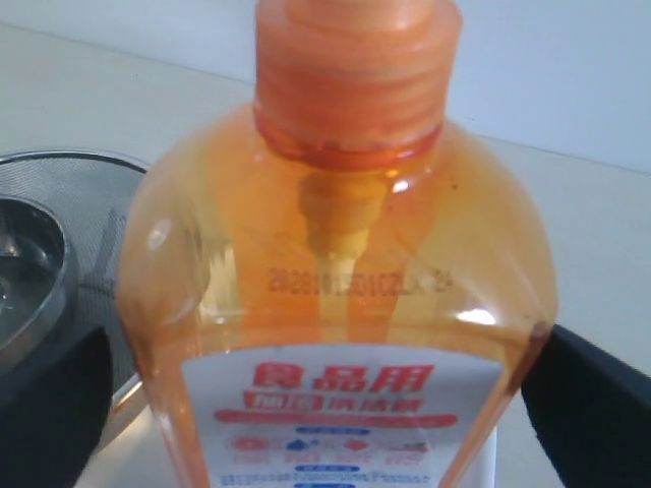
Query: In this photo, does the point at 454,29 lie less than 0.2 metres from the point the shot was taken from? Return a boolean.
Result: False
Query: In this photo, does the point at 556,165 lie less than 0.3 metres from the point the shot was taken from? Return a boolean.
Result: False
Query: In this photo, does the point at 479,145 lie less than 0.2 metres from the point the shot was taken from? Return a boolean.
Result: False
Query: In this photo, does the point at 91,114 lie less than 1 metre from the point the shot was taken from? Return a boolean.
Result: True
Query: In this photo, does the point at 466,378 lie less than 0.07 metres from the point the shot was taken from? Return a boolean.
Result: False
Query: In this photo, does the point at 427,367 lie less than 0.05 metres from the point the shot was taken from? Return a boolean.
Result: False
